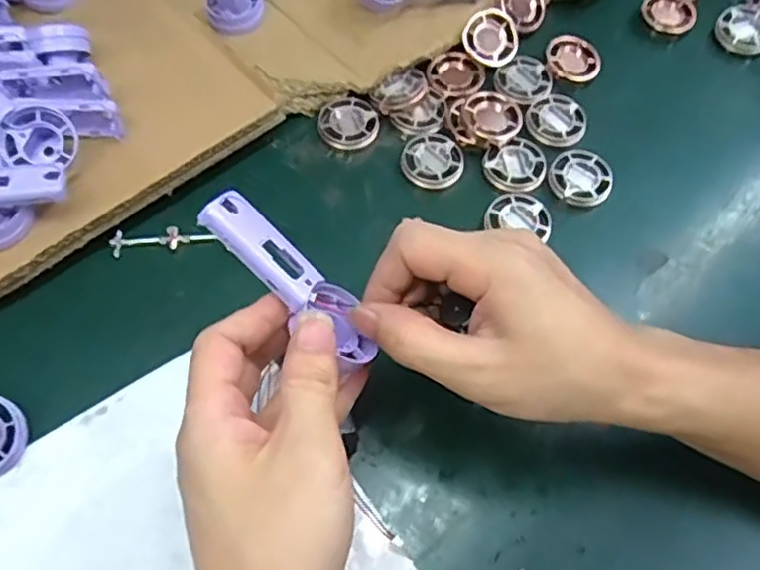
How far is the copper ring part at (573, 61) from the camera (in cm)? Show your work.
Edge pixels: (545, 58), (601, 58)
Real span ≈ 3.9 cm
Span in the image = 601 − 545 = 56 px
Focal length ≈ 670 px
Distance from the camera = focal length × real span / span in the image = 670 × 3.9 / 56 = 46.7 cm
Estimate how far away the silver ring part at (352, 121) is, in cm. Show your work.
Edge pixels: (317, 124), (380, 124)
Real span ≈ 4.2 cm
Span in the image = 380 − 317 = 63 px
Distance from the camera = focal length × real span / span in the image = 670 × 4.2 / 63 = 44.7 cm
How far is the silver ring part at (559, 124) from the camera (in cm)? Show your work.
Edge pixels: (524, 121), (587, 121)
Real span ≈ 4.2 cm
Span in the image = 587 − 524 = 63 px
Distance from the camera = focal length × real span / span in the image = 670 × 4.2 / 63 = 44.7 cm
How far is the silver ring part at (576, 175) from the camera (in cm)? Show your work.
Edge pixels: (547, 179), (613, 179)
Real span ≈ 4.3 cm
Span in the image = 613 − 547 = 66 px
Distance from the camera = focal length × real span / span in the image = 670 × 4.3 / 66 = 43.7 cm
